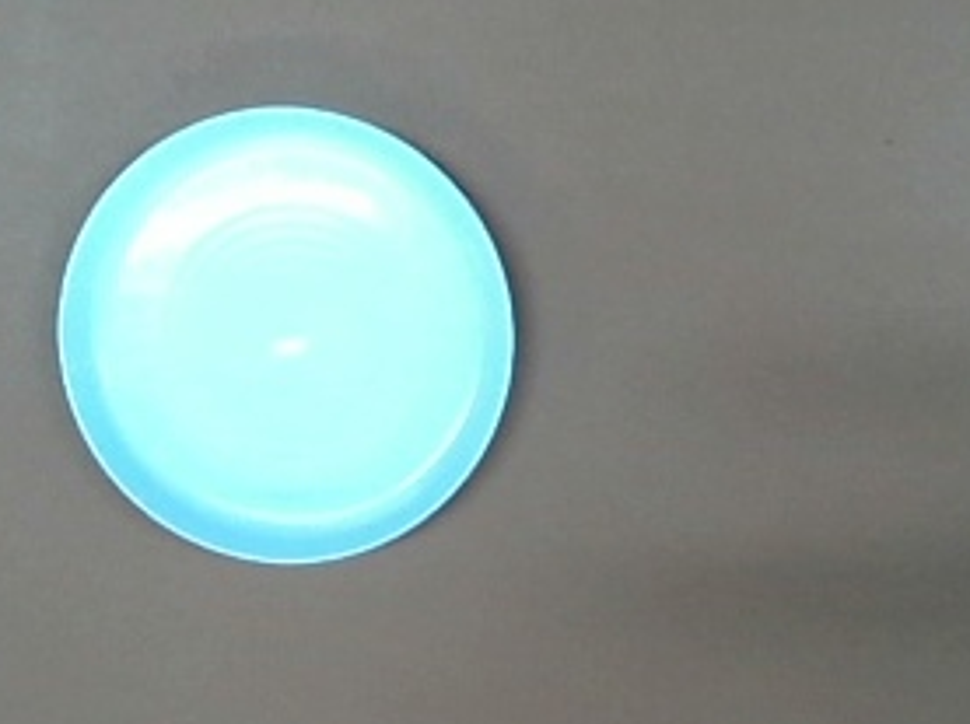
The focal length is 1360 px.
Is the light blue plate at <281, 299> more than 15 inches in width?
No.
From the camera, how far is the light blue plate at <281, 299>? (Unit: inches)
22.2 inches.
